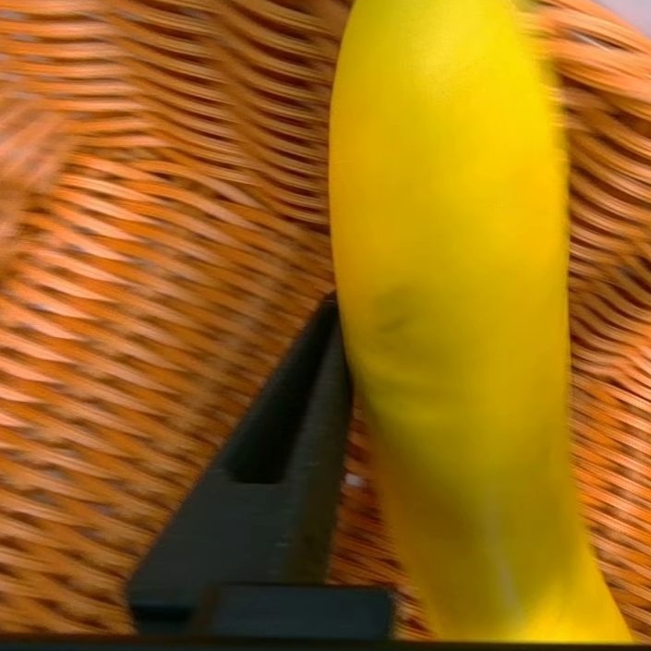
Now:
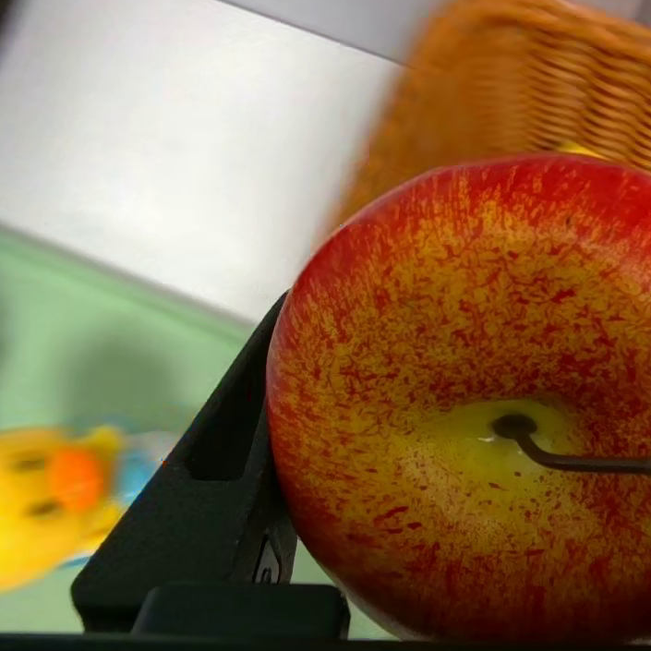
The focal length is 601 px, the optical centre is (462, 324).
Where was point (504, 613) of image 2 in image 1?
moved
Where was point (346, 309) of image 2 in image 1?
moved
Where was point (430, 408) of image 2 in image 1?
moved
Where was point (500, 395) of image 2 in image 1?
moved
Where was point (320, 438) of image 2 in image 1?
moved
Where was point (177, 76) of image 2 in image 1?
out of view
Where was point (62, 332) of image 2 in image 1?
out of view
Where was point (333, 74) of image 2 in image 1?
out of view
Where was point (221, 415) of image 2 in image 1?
on the gripper
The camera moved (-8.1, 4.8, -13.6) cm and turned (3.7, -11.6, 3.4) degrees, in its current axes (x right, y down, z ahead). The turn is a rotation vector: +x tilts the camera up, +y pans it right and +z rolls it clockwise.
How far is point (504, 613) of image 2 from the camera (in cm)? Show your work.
Match in image 1: it moved, so can't triangulate
Depth by eye ~ 6.9 cm
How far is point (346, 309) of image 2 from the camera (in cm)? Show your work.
Match in image 1: it moved, so can't triangulate
Depth by eye ~ 7.0 cm
